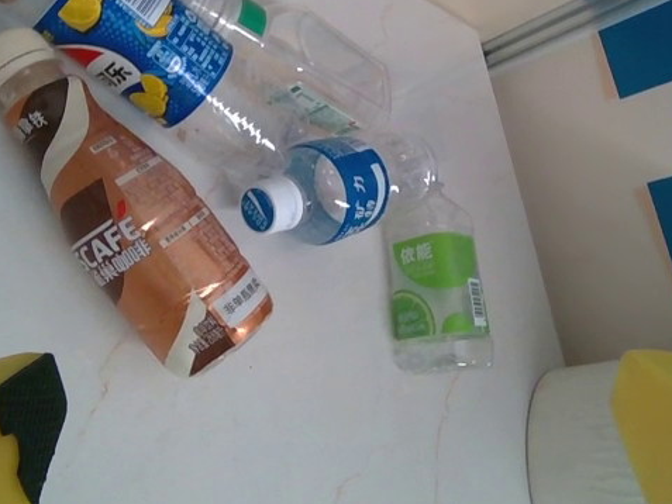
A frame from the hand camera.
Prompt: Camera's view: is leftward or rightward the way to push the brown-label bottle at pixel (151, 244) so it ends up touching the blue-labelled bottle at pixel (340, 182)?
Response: rightward

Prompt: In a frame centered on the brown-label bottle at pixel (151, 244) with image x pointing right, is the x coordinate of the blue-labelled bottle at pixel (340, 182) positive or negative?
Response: positive

